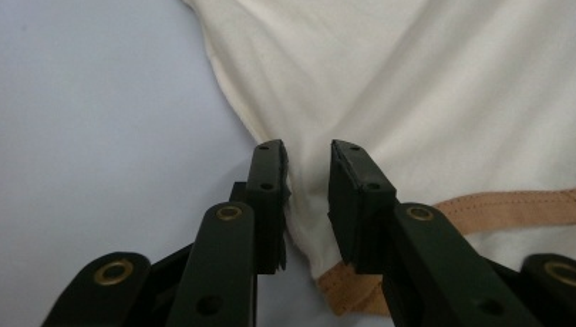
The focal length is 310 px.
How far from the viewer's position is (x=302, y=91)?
130mm

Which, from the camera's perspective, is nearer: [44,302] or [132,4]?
[44,302]

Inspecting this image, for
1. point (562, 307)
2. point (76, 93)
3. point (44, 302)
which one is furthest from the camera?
point (76, 93)

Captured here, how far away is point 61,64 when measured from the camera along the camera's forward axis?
0.134 metres

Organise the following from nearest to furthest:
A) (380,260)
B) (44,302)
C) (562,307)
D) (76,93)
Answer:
(562,307), (380,260), (44,302), (76,93)

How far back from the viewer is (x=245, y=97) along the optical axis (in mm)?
124

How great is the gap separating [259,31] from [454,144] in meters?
0.095

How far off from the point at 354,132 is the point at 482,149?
52mm

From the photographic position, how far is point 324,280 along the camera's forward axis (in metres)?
0.107

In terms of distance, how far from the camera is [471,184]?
0.395ft

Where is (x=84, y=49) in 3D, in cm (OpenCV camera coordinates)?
(-9.2, -5.2, 13.7)

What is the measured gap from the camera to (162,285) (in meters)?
0.064

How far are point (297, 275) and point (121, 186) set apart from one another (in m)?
0.073

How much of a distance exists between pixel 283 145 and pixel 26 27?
137 mm

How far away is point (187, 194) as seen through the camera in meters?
0.114

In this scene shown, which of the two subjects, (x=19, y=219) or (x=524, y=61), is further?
(x=524, y=61)

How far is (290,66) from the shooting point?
134mm

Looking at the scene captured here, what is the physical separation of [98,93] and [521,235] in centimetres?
17.7

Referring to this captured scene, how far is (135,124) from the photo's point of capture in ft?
0.407

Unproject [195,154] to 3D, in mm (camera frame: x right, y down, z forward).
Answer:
(-36, -4, 120)

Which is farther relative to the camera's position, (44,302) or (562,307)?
(44,302)

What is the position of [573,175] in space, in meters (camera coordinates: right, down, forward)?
(0.121, 0.005, 0.132)

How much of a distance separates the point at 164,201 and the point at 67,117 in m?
0.057
